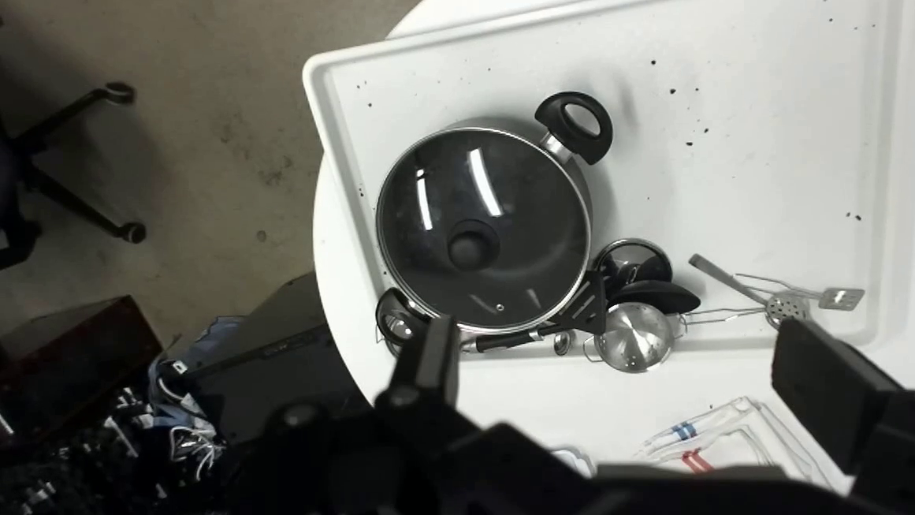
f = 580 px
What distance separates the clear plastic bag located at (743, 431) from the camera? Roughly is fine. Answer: 816mm
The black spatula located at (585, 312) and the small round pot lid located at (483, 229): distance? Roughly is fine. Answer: 210mm
